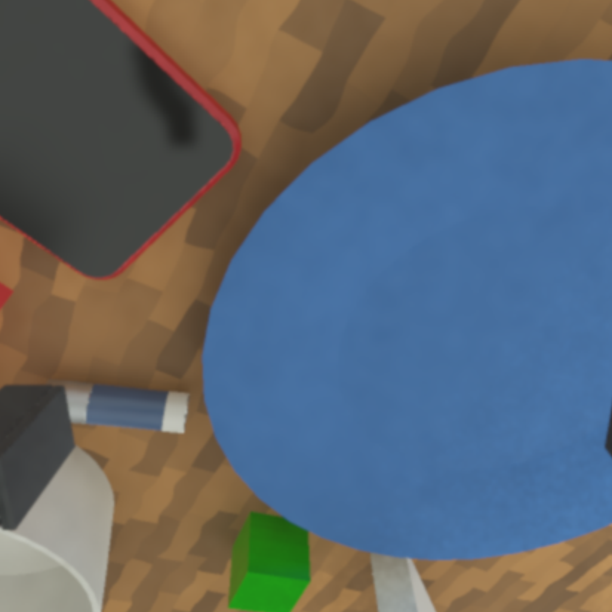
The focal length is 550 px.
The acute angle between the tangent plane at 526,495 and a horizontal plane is 17°.
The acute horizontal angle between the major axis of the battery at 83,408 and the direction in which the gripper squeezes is 13°.
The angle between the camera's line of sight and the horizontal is 55°.
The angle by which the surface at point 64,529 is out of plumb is 7°.
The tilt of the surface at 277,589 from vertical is 90°.
